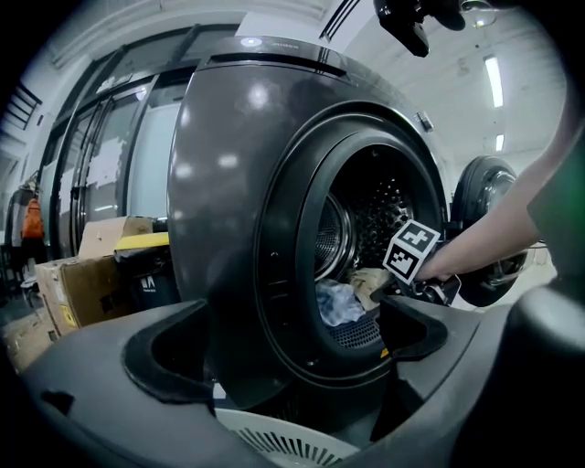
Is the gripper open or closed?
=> The gripper is open.
The spot at (341, 211): how much farther than the spot at (334, 170) (centimetres)? Say it as you would aloud.
=> fifty-four centimetres
Distance, the spot at (176, 271) to the machine at (239, 182) (centimetres)? Say it as you would aloud.
=> eight centimetres
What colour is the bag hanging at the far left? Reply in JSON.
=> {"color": "orange"}
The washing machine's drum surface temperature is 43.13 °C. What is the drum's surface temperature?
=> 43.13 °C
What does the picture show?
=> A wide-angle gripper view shows an arm reaching to the open drum of a dark front-loading washing machine with clothes inside, with cardboard boxes to the left.
